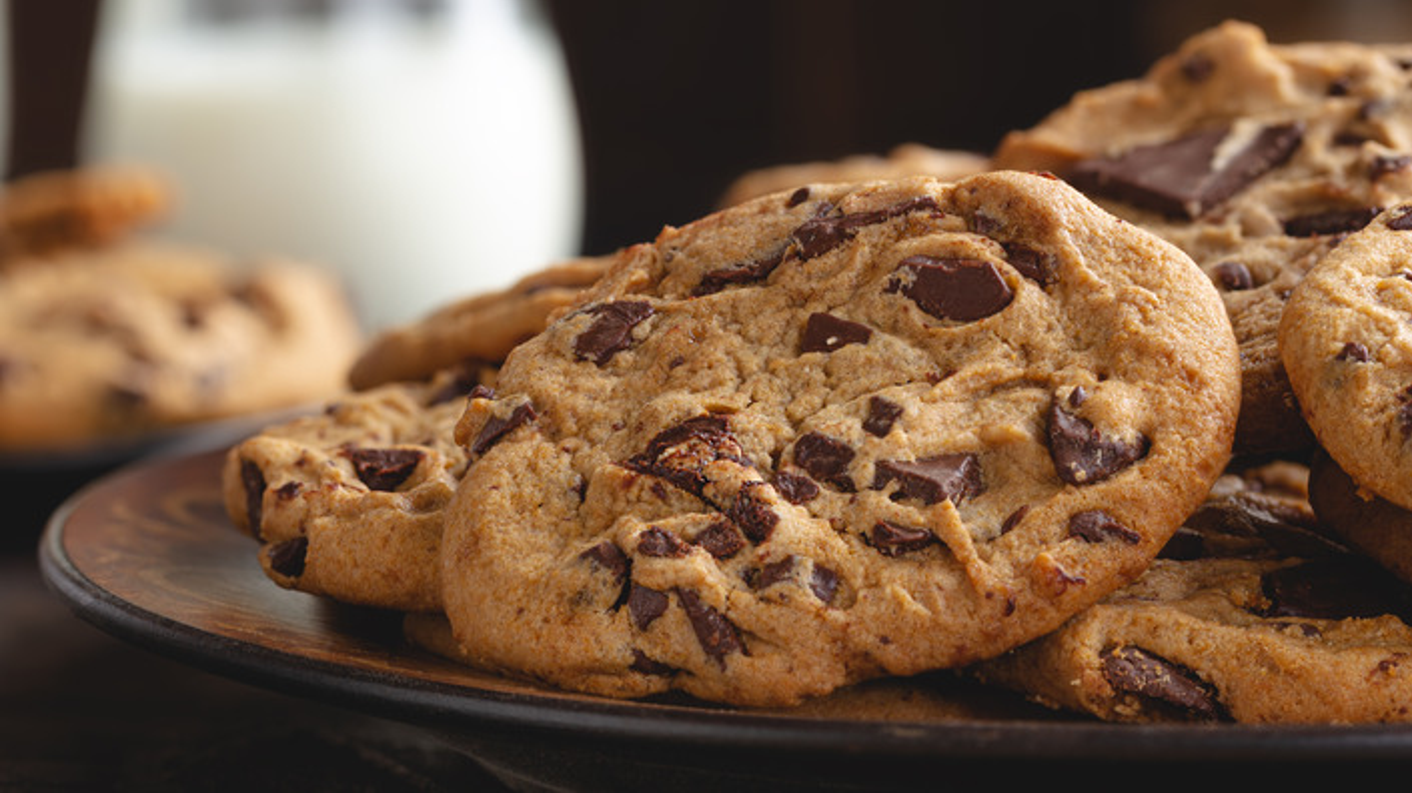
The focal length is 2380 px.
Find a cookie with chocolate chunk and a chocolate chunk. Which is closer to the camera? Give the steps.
Cookie with chocolate chunk: at (838, 443), depth: about 22.0 cm
Chocolate chunk: at (1186, 171), depth: about 26.2 cm
Depths: 22.0 < 26.2
Closer to the camera: cookie with chocolate chunk
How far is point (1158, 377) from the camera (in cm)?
21.9
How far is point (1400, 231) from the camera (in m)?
0.235
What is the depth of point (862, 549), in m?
0.214
